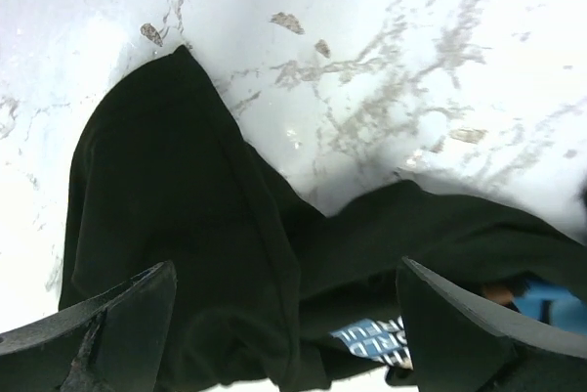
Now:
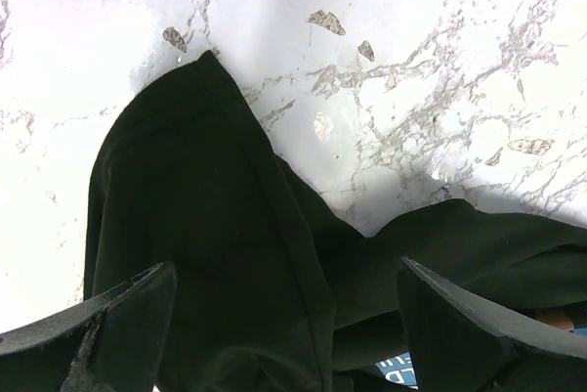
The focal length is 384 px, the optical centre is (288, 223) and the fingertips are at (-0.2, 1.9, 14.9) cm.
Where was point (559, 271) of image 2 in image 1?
[497, 245]
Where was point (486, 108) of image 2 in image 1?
[429, 101]
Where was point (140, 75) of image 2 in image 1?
[119, 66]
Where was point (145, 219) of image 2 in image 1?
[125, 195]
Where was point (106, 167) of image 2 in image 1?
[89, 148]
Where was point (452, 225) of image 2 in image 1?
[403, 205]
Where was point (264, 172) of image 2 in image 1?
[235, 157]
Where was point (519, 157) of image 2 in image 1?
[458, 145]
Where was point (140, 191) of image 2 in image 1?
[121, 169]
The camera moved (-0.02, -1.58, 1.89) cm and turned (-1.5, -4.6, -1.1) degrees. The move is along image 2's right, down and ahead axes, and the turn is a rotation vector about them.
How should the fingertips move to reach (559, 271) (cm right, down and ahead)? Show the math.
Same point in image 1: (497, 245)
Lens distortion: small
Without the rotation = (497, 245) rotated by (1.5, 4.6, 1.1) degrees = (538, 240)
Disparity in y = 240 - 271 = -31 px
Pixels from centre = 240 - 223 = 17 px
Depth = (focal length × move down - pixels from centre × move ahead) / disparity = (384 × (-1.58) - 17 × 1.89) / (-31) = (-606.72 - 32.13) / (-31) = -638.85 / (-31) = 20.6 cm
Right of the camera ≈ 14.7 cm
Down from the camera ≈ 2.6 cm
Offset = (right, down, depth) - fingertips = (14.7, 2.6, 20.6) - (-0.2, 1.9, 14.9) = (14.9, 0.7, 5.7) cm
If I closed now, would that point be between the fingertips? no
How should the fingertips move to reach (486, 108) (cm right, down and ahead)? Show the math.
Same point in image 1: (429, 101)
Lens distortion: small
Without the rotation = (429, 101) rotated by (1.5, 4.6, 1.1) degrees = (469, 89)
Disparity in y = 89 - 108 = -19 px
Pixels from centre = 89 - 223 = -134 px
Depth = (focal length × move down - pixels from centre × move ahead) / disparity = (384 × (-1.58) - (-134) × 1.89) / (-19) = (-606.72 - (-253.26)) / (-19) = -353.46 / (-19) = 18.6 cm
Right of the camera ≈ 9.7 cm
Down from the camera ≈ -5.7 cm
Offset = (right, down, depth) - fingertips = (9.7, -5.7, 18.6) - (-0.2, 1.9, 14.9) = (9.9, -7.6, 3.7) cm
If I closed now, would that point be between the fingertips? no
